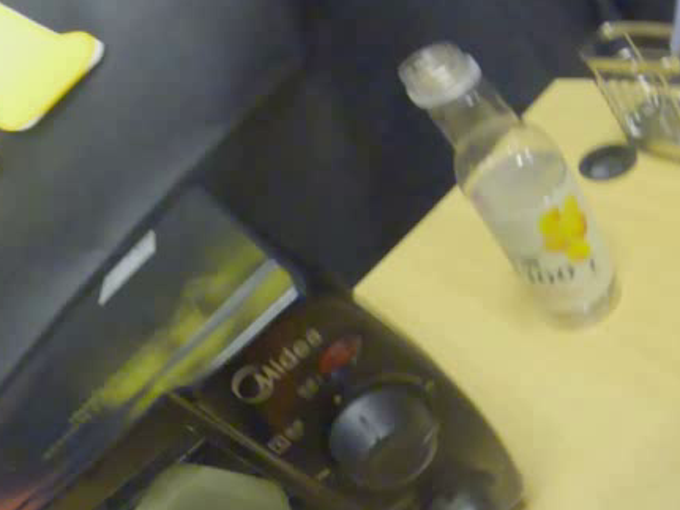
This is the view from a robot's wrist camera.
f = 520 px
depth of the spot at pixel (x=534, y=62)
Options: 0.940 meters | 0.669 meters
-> 0.669 meters
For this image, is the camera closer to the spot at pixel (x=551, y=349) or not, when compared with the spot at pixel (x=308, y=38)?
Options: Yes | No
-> Yes
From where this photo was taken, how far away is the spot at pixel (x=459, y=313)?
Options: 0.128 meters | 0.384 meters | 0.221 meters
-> 0.384 meters
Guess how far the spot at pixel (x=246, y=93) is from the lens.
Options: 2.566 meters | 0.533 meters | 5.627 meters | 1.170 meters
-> 0.533 meters
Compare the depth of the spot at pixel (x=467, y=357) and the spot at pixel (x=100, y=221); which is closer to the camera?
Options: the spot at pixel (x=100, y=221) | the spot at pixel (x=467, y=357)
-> the spot at pixel (x=467, y=357)
